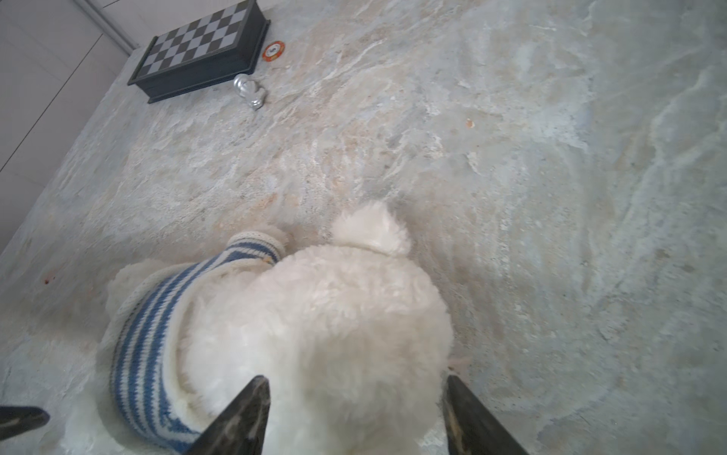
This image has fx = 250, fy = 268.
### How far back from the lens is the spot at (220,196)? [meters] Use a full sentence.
The scene depth at the spot at (220,196) is 0.327 m.

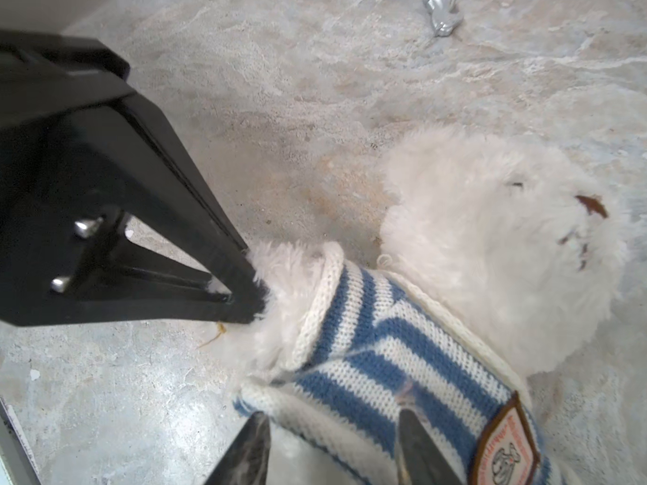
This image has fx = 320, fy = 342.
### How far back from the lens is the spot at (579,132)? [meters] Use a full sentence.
The scene depth at the spot at (579,132) is 0.259 m.

